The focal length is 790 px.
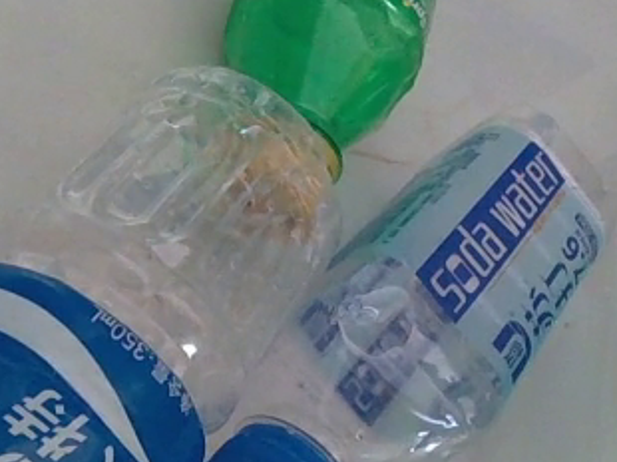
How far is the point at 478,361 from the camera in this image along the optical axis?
0.619ft

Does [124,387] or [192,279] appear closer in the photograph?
[124,387]

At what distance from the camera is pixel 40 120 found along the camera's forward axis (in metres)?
0.215

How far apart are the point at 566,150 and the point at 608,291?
0.151 feet

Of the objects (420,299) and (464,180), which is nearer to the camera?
(420,299)

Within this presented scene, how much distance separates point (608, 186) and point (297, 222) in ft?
0.503

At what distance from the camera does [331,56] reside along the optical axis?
0.220m

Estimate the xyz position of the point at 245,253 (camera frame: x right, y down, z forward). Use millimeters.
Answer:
(-13, 5, 163)

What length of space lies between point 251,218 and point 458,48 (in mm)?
205

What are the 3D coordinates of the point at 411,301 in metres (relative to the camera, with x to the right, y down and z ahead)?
(0.024, 0.017, 0.185)

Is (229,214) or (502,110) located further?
(502,110)

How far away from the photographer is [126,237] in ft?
0.480

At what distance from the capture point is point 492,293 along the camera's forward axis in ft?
0.657

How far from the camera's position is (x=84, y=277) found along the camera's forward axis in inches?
5.41

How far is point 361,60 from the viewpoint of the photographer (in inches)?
8.84

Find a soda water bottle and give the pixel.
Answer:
(454, 315)

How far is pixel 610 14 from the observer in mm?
436

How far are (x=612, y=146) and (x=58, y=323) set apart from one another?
0.318 metres
